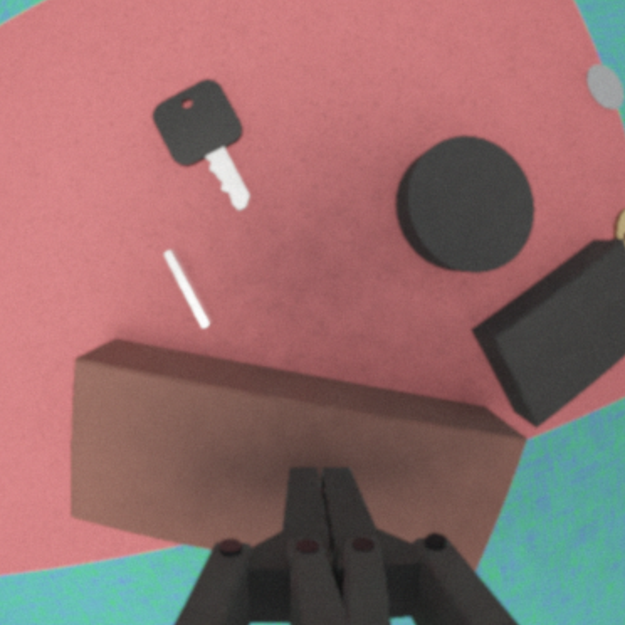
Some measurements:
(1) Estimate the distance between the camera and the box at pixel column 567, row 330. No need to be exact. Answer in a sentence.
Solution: The depth is 15 cm.
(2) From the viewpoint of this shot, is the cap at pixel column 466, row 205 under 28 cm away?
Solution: yes
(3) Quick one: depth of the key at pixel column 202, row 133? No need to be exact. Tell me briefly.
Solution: About 15 cm.
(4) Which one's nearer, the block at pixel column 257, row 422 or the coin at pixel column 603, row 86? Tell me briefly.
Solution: The block.
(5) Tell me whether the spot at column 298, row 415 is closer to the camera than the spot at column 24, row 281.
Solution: yes
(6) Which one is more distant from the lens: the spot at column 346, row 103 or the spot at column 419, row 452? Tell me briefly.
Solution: Farther: the spot at column 346, row 103
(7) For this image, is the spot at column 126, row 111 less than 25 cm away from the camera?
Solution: yes
